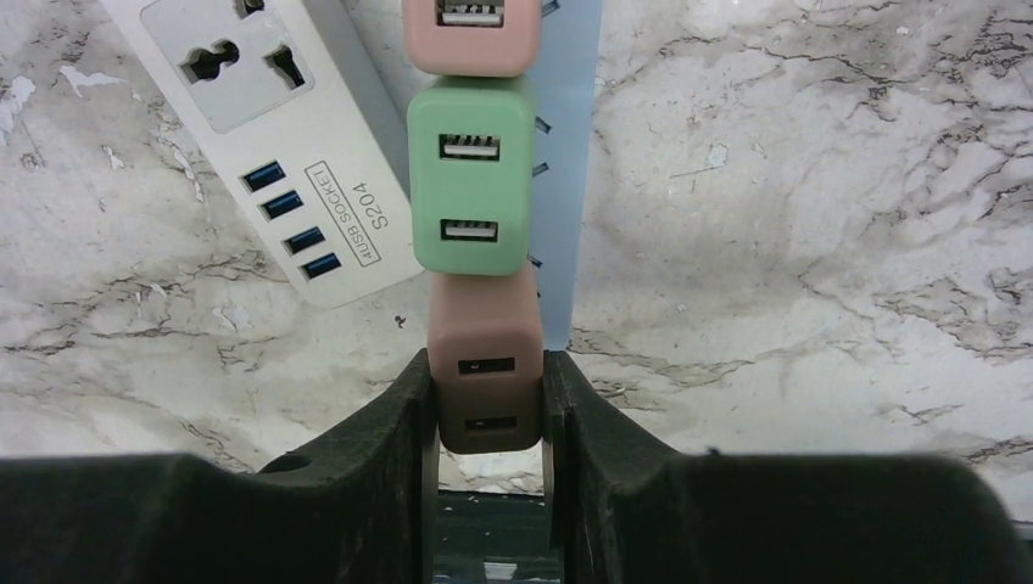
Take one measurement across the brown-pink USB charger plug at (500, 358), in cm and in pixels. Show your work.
Actual size ≈ 2.6 cm
Opposite edges: (430, 367), (543, 354)
Size in pixels = √((543 − 430)² + (367 − 354)²) = 114 px
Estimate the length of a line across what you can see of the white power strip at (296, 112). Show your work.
Actual size ≈ 5.5 cm
Opposite edges: (215, 167), (371, 63)
Size in pixels = √((371 − 215)² + (167 − 63)²) = 187 px
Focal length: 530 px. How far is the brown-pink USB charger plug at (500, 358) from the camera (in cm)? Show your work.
Depth = focal length × actual size ÷ size in pixels = 530 × 2.6 ÷ 114 = 12.1 cm
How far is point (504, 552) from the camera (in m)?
0.271
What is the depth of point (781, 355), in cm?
21.4
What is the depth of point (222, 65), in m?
0.140
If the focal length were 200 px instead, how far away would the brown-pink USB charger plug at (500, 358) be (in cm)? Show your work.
Depth = focal length × actual size ÷ size in pixels = 200 × 2.6 ÷ 114 = 4.6 cm
